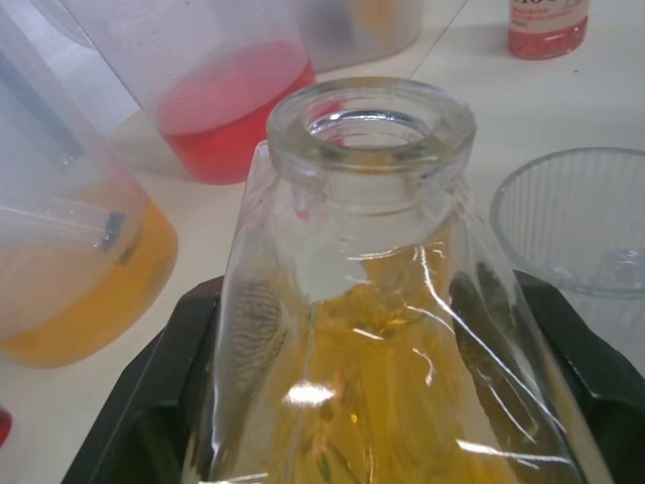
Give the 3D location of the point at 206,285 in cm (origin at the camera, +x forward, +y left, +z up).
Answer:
(7.2, 2.1, -0.8)

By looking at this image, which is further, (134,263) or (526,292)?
(134,263)

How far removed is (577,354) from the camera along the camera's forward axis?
6.0cm

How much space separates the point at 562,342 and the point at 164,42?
0.311 m

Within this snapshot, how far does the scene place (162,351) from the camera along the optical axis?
0.060 metres

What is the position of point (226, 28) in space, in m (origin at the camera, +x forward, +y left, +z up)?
(0.294, 0.072, 0.158)

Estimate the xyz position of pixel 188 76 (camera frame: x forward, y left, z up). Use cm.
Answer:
(30.3, 10.2, 12.6)

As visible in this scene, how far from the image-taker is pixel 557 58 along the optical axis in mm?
356

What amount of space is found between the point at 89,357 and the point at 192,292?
301 millimetres

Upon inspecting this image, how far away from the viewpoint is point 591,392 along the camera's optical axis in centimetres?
5.5

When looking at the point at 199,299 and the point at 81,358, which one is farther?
the point at 81,358

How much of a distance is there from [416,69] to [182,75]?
25.0 centimetres

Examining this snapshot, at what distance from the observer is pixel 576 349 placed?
6.0cm

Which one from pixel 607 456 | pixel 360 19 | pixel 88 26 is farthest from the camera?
pixel 360 19

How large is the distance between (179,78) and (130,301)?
17.3cm

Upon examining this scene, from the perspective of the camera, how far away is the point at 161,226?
34.3 centimetres

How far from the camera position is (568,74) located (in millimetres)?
337

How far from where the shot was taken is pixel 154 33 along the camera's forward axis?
10.90 inches

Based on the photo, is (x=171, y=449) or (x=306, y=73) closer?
(x=171, y=449)

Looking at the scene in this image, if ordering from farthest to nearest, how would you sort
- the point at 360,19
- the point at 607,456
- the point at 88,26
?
the point at 360,19 > the point at 88,26 > the point at 607,456

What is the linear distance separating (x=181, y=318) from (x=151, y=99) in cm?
30.3

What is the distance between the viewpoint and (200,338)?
0.062 m
